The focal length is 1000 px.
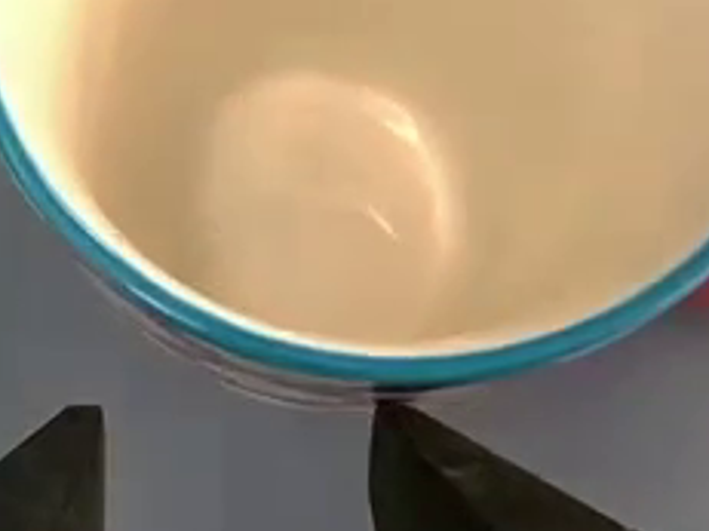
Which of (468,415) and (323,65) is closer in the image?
(323,65)

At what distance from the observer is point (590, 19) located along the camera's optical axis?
0.122m

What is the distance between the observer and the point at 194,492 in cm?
18.6

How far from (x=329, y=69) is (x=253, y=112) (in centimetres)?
1.3

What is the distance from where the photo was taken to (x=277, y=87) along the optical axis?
5.99 inches

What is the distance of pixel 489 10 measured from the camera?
0.436 feet

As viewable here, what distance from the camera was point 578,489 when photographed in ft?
0.637

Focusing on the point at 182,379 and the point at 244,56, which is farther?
the point at 182,379

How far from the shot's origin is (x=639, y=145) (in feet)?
0.375

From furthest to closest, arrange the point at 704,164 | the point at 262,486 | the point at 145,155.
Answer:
the point at 262,486 → the point at 145,155 → the point at 704,164

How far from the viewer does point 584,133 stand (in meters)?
0.124

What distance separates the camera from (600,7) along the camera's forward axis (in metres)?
0.120

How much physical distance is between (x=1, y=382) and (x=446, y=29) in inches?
4.23

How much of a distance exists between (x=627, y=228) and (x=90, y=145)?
61 millimetres

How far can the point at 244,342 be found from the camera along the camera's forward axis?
0.263ft

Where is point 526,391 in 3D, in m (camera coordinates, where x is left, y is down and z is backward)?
(-0.031, 0.024, -0.197)

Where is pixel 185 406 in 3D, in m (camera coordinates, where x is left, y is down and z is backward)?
(0.033, 0.027, -0.189)

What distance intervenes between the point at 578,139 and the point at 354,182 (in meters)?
0.037

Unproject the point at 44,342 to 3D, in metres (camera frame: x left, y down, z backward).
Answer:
(0.061, 0.015, -0.189)

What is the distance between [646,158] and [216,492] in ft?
0.352

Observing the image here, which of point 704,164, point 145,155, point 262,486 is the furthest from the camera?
point 262,486
